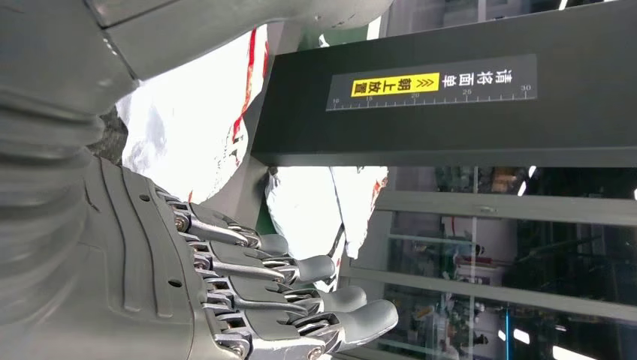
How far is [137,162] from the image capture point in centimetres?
24.2

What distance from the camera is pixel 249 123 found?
14.42 inches

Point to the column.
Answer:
[421,98]

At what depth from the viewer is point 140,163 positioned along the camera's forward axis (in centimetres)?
24.3
